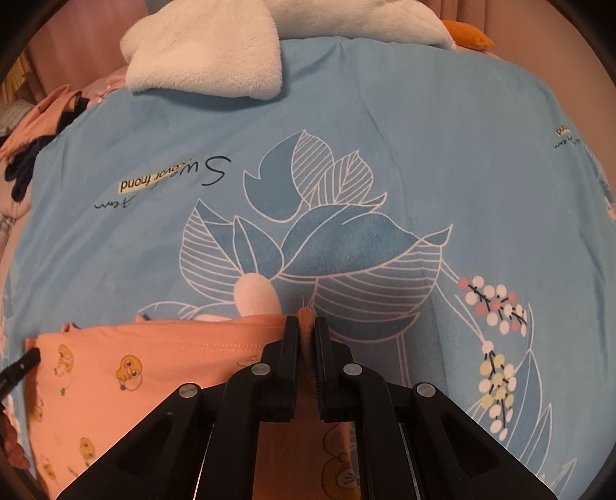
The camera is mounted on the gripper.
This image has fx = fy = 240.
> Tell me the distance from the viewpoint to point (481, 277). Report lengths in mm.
113 millimeters.
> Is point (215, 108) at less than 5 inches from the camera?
Nope.
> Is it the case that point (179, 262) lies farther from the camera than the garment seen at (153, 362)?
Yep.
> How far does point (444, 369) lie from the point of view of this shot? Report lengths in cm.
9.8 centimeters.
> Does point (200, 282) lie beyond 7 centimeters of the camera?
Yep.
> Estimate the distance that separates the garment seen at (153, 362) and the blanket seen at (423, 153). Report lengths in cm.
22.9 centimeters.
